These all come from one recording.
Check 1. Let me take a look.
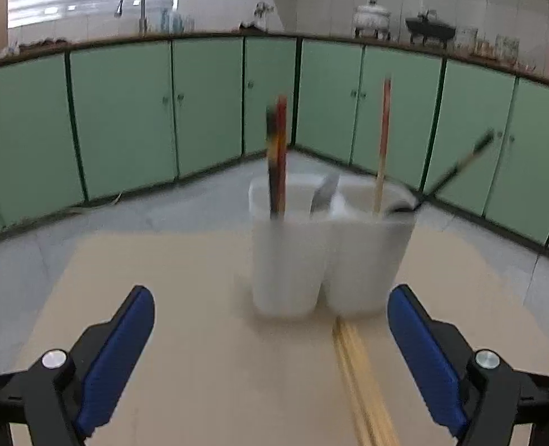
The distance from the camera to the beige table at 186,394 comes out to 25.0 cm.
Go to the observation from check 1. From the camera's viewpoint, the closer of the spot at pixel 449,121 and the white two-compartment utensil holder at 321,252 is the white two-compartment utensil holder at 321,252.
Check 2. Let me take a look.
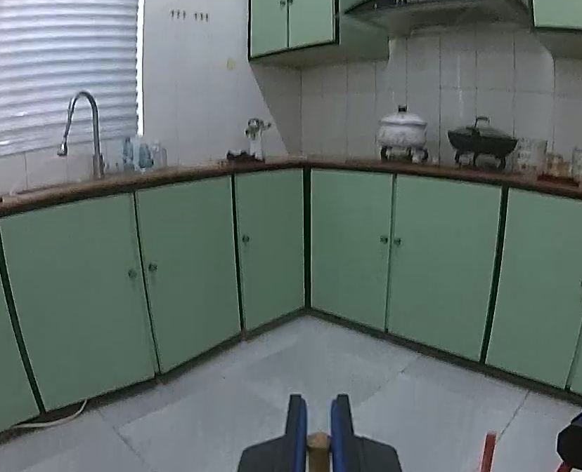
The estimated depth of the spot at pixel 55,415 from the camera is 128.7 cm.
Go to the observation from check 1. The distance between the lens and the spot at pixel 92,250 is 40.7 cm.
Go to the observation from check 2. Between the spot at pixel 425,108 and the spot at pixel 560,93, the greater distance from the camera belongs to the spot at pixel 425,108.
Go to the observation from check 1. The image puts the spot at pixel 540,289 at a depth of 108.0 cm.
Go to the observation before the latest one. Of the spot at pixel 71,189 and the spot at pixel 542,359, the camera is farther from the spot at pixel 71,189.
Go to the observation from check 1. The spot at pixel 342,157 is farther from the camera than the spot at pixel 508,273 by 81.4 cm.
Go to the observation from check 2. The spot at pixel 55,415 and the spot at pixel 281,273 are 116.3 cm apart.
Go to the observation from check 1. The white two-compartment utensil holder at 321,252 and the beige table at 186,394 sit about 16.6 cm from each other.
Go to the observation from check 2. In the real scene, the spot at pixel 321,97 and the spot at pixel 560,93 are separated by 141.4 cm, point to point.
